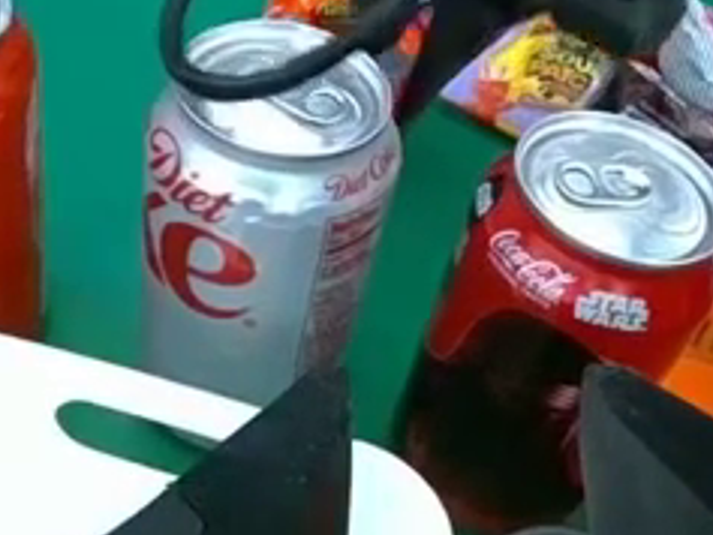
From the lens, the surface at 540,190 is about 22.9 cm away.
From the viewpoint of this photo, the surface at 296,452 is 8.2 cm away.
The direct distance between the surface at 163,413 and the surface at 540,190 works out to 10.1 cm.
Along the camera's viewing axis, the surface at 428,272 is 37.6 cm out.
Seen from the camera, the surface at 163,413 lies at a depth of 22.4 cm.
